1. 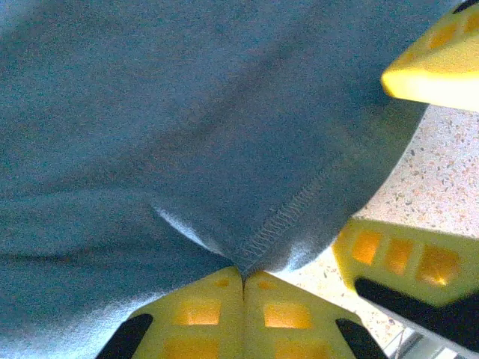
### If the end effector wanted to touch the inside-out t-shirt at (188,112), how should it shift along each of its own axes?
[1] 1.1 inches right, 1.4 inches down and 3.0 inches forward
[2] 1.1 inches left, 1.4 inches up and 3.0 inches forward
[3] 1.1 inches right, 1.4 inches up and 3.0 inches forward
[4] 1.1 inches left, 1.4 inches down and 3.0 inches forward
2

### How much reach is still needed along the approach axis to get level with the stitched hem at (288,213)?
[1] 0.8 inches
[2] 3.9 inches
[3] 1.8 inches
3

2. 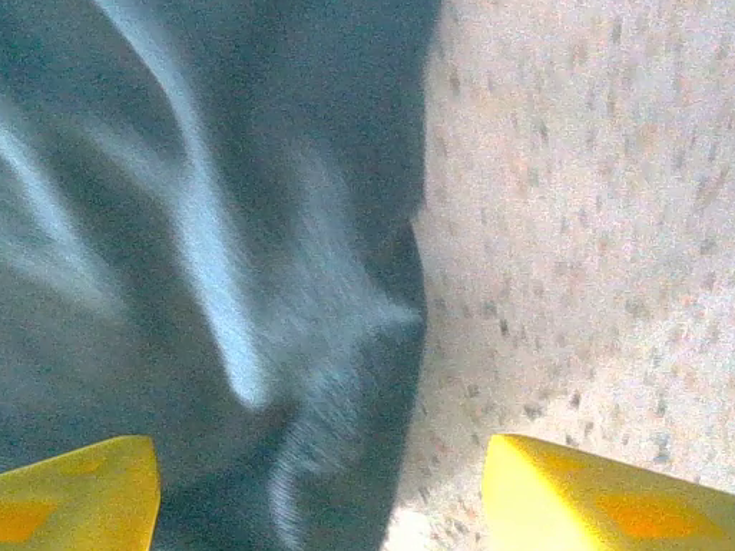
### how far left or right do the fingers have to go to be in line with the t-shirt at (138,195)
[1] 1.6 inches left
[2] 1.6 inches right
1

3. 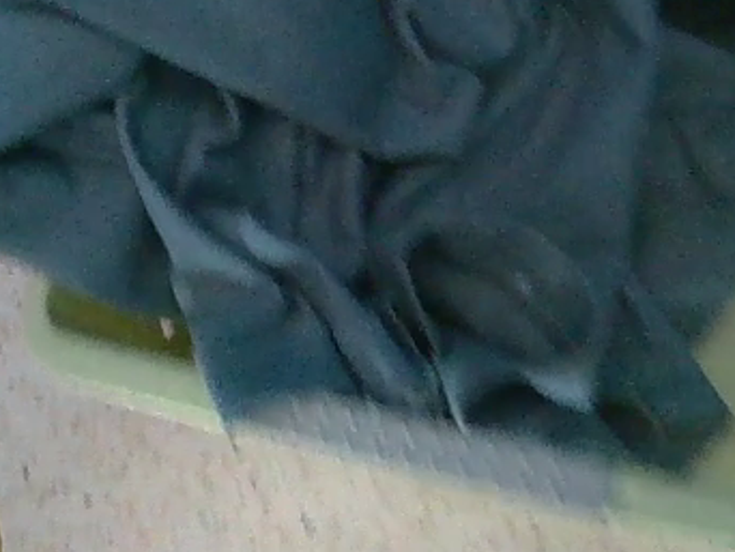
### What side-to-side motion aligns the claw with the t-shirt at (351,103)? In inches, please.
0.5 inches left

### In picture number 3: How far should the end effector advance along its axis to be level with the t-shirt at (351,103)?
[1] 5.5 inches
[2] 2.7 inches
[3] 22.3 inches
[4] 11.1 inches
1

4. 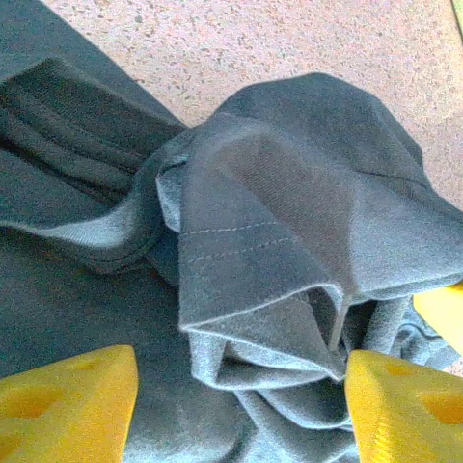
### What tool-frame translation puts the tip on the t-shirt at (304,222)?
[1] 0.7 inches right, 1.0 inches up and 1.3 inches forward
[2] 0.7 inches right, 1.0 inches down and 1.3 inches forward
1

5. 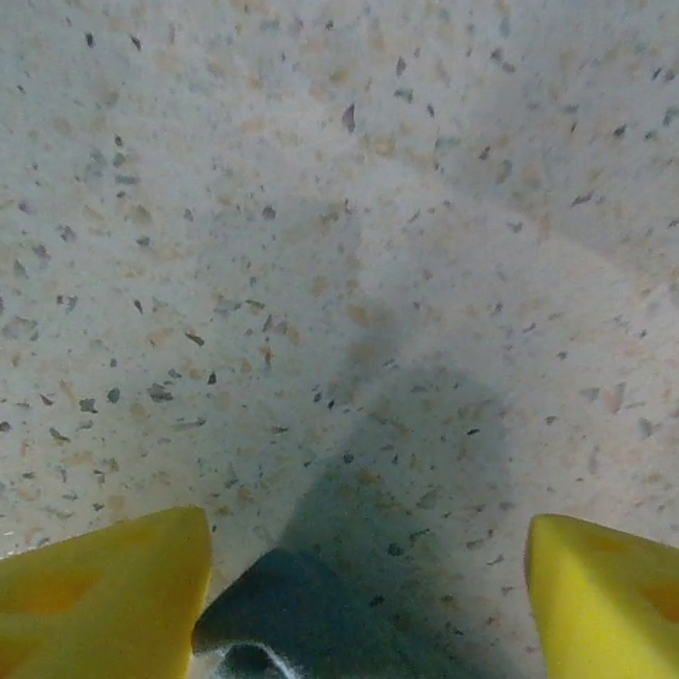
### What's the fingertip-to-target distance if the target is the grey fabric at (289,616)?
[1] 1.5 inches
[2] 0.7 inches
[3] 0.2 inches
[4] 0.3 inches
2

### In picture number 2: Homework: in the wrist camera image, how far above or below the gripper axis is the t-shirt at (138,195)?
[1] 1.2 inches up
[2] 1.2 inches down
1

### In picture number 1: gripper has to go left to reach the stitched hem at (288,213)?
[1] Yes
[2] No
2

